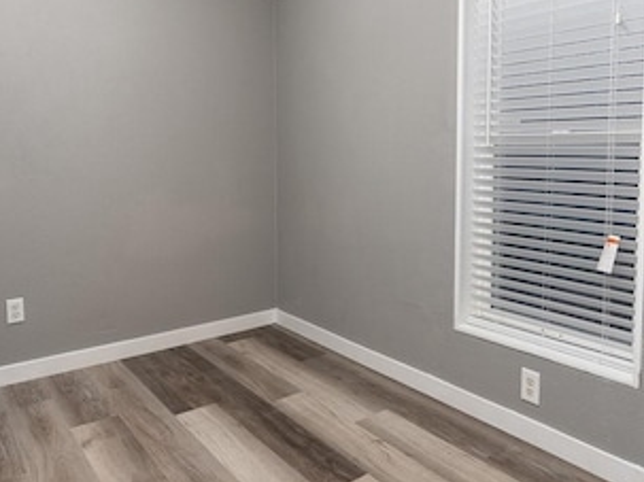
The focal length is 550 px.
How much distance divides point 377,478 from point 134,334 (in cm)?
183

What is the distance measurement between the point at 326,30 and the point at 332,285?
1517 mm

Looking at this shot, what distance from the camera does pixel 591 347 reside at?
2.08m

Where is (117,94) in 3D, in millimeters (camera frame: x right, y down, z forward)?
(-1131, -840, 3141)

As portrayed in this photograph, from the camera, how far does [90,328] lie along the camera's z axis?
3.25 meters

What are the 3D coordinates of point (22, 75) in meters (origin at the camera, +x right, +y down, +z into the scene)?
(-1.51, -0.86, 2.88)

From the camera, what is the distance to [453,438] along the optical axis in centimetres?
235

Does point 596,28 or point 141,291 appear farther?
point 141,291

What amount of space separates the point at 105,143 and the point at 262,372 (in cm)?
154

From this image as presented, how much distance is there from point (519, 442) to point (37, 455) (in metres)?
1.94

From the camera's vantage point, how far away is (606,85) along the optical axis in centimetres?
190

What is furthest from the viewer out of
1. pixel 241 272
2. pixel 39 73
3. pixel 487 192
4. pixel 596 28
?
pixel 241 272

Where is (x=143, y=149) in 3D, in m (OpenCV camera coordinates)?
(-1.02, -0.55, 3.27)

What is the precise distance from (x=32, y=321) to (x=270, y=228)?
146 centimetres

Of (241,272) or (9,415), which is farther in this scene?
(241,272)

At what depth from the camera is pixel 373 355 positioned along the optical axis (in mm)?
3073

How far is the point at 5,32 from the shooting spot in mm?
2814

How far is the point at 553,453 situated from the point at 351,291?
1.37 m

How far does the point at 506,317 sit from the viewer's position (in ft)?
7.94

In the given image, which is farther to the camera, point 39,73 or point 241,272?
point 241,272

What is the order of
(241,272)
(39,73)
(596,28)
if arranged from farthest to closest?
(241,272) → (39,73) → (596,28)

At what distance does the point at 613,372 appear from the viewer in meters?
1.96

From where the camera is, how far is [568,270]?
2.13 meters
